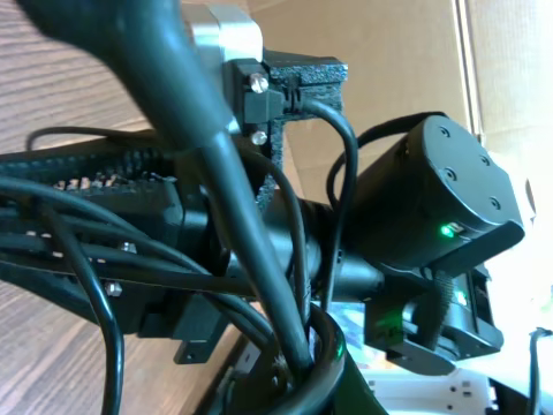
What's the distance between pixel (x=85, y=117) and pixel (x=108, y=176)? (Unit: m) My estimate is 0.308 meters.
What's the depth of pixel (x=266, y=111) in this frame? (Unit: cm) It's about 13.1 centimeters away.
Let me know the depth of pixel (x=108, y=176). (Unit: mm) Approximately 160 millimeters.
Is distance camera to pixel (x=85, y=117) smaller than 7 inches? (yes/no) no
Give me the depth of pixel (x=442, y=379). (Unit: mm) 422 millimeters or so.
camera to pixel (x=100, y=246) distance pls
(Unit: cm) 13.6 centimeters.
